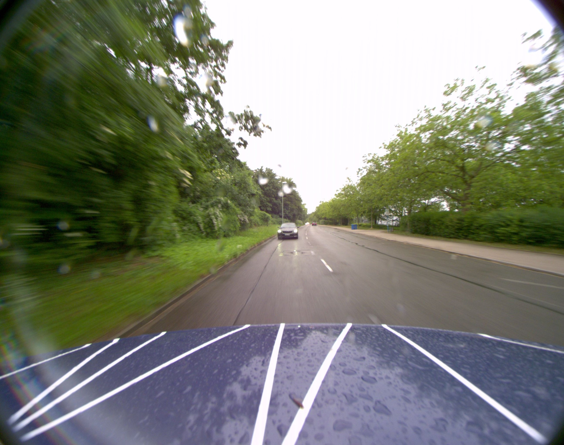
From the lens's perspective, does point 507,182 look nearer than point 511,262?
No

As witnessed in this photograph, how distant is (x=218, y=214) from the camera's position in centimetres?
1248

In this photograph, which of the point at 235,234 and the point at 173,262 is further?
the point at 235,234

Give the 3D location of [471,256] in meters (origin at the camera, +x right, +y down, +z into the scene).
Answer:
(9.64, 1.61, 10.13)

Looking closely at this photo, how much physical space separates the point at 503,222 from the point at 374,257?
9338 millimetres

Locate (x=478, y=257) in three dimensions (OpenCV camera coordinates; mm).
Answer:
(9528, 1596, 9642)

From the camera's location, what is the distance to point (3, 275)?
129 inches

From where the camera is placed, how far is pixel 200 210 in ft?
41.6

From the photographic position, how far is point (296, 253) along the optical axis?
10.7m

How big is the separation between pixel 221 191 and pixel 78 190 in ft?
52.4

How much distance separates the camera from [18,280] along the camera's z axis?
3.74 meters

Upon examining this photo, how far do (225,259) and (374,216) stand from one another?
3799cm

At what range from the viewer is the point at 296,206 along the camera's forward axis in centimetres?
6030

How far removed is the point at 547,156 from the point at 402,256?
12.1 meters

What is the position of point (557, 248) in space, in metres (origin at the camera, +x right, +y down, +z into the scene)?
(13.45, 1.19, 9.70)

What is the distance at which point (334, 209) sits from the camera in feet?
225

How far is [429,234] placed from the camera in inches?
809

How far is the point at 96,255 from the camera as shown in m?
5.50

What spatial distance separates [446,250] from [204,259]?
44.6 ft

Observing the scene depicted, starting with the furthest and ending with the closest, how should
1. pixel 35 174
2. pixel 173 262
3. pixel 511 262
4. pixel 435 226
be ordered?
1. pixel 435 226
2. pixel 511 262
3. pixel 173 262
4. pixel 35 174

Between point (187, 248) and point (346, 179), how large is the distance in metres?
44.7

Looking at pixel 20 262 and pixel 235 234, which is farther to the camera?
pixel 235 234

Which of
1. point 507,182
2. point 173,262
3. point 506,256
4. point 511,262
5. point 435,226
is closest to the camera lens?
point 173,262
